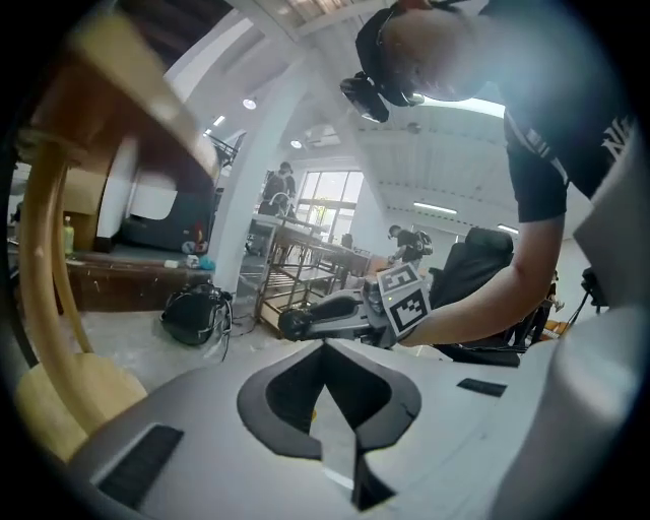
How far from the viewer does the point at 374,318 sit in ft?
0.689

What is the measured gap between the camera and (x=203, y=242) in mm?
1209

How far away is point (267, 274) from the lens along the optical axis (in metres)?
1.027

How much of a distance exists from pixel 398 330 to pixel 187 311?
890mm

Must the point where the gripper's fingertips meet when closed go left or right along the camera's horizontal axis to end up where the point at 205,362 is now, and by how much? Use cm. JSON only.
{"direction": "left", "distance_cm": 58.2}

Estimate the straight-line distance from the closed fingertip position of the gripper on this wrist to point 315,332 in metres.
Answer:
0.126

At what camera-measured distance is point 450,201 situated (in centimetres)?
318.6

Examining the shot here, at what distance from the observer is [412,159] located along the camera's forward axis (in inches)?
99.62

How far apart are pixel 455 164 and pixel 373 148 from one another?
1.631m

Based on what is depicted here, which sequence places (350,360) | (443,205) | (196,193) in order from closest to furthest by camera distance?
(350,360) → (196,193) → (443,205)

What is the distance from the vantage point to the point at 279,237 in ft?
3.561

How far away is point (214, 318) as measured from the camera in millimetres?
660

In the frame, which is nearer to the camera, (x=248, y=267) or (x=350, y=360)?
(x=350, y=360)

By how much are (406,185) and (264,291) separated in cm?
421.0

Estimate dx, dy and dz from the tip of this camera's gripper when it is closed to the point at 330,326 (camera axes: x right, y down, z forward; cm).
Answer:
(0.1, 4.8, 10.9)

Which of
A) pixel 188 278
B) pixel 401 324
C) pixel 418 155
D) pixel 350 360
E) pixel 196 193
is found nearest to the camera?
pixel 350 360

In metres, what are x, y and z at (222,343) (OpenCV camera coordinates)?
(-0.577, 0.483, 0.719)

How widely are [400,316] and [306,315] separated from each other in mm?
144

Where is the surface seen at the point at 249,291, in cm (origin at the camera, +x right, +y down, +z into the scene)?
(-76.1, 33.4, 145.6)

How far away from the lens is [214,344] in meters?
0.683

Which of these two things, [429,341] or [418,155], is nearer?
[429,341]

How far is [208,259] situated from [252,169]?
2.502 feet

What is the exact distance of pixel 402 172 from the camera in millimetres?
3065

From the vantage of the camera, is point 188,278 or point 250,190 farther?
point 250,190

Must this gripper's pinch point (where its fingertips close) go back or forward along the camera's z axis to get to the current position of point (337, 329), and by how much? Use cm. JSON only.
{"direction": "forward", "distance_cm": 10.5}

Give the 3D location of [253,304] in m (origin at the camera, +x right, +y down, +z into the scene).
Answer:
(-0.656, 0.418, 1.322)

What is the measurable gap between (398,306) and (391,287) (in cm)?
2.8
